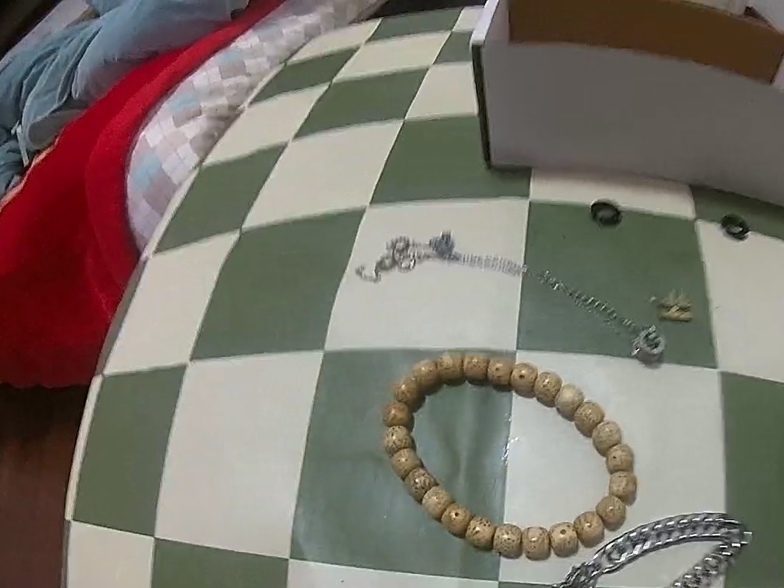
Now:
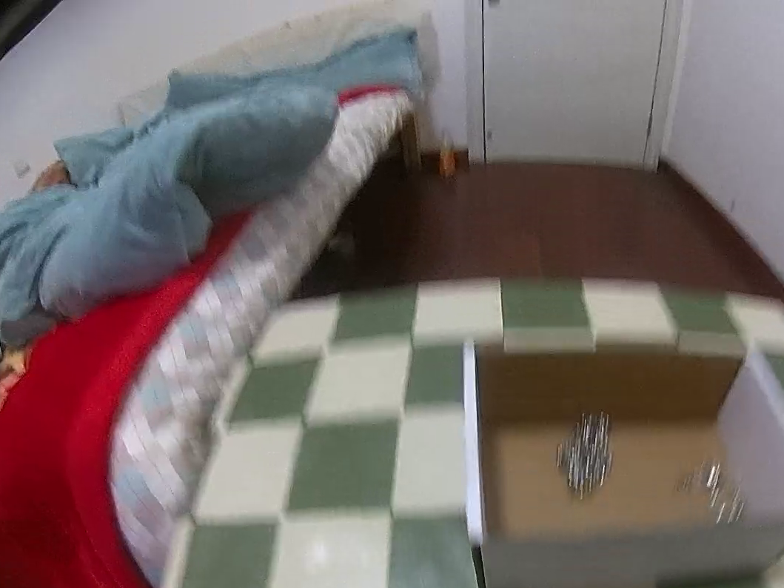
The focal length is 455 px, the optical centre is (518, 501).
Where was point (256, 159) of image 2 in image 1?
out of view
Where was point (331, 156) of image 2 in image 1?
out of view
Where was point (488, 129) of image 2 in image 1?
out of view
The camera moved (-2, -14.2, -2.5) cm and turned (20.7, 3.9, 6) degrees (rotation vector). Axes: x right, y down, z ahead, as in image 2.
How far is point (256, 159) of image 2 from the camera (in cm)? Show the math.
Match in image 1: out of view, so can't triangulate
Estimated depth ≈ 36.9 cm
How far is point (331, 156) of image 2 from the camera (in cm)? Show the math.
Match in image 1: out of view, so can't triangulate
Estimated depth ≈ 66.4 cm
